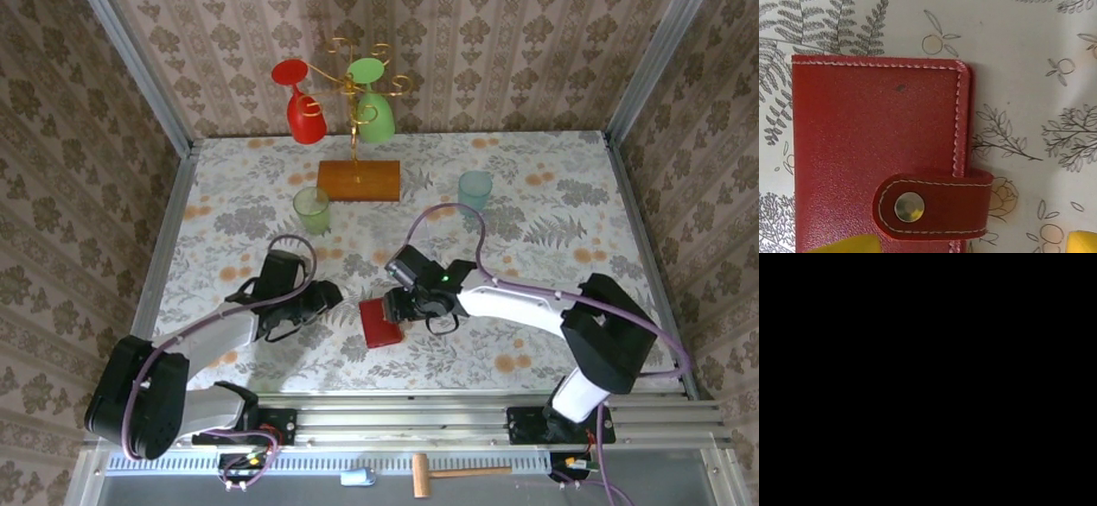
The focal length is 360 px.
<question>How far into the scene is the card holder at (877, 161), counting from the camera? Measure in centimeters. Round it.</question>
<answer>14</answer>
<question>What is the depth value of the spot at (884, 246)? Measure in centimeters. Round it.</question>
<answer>14</answer>
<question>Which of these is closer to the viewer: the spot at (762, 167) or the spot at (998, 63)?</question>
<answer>spot at (998, 63)</answer>
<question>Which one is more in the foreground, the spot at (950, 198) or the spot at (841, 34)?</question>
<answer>spot at (950, 198)</answer>
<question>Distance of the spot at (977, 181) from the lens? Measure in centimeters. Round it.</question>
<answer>12</answer>
